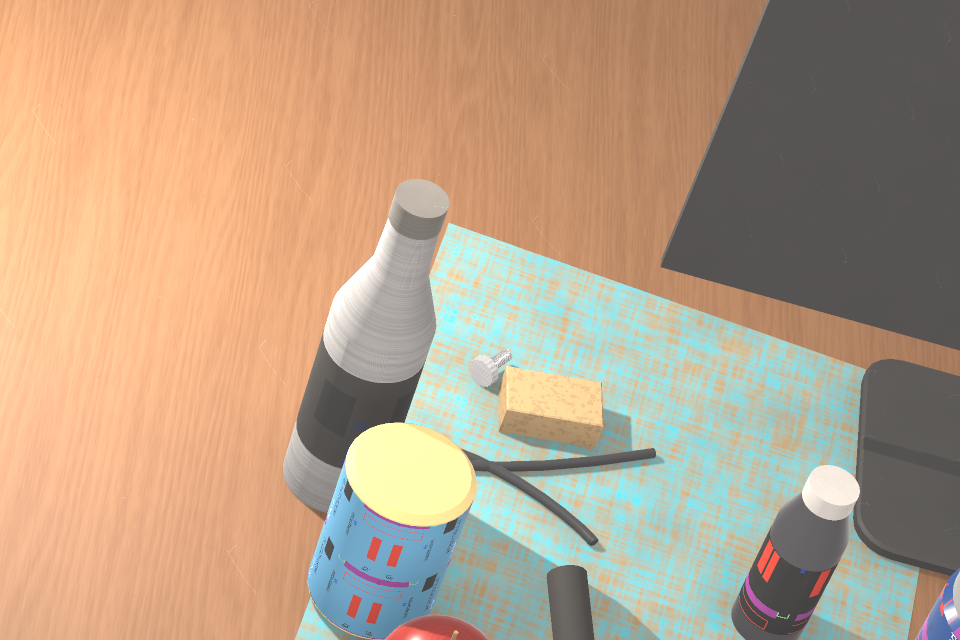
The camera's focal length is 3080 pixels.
Prompt: Which is more close to camera, pixel (691, 56) or the bottle near (797, 558)?
Response: bottle near (797, 558)

Prompt: The bolt near (488, 367) from the bottle near (797, 558), distance? (Unit: centimeters)
Response: 25

Prompt: Checking: how far is the box near (550, 407) from pixel (691, 56)? (Unit: centimeters)
Response: 40

Prompt: What's the distance to the bolt near (488, 367) from the camera position? (Unit: centimeters)
Response: 189

